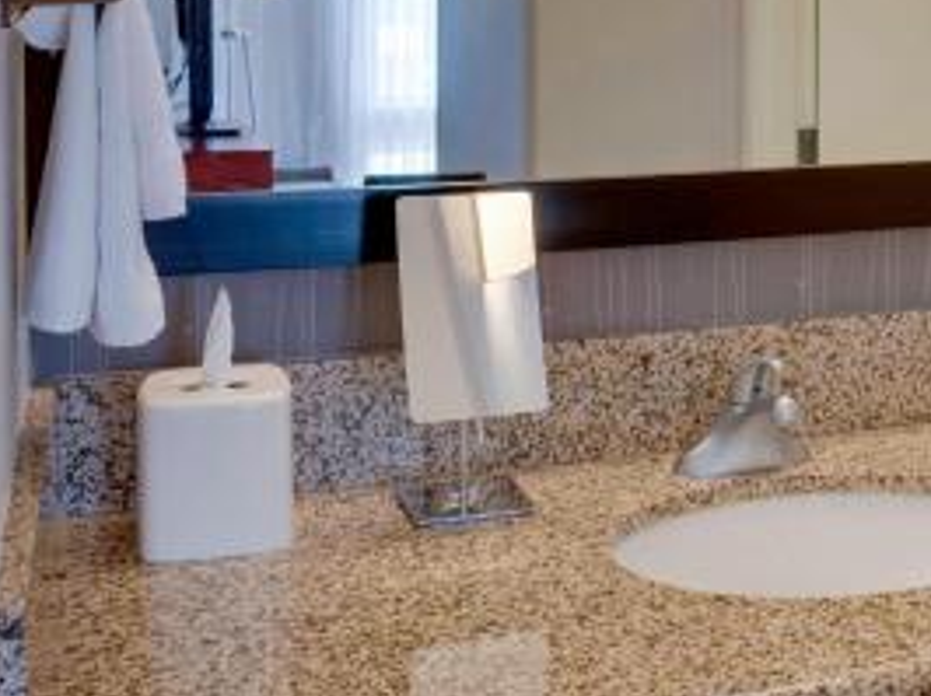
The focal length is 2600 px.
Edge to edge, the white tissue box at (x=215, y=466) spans 12 cm.
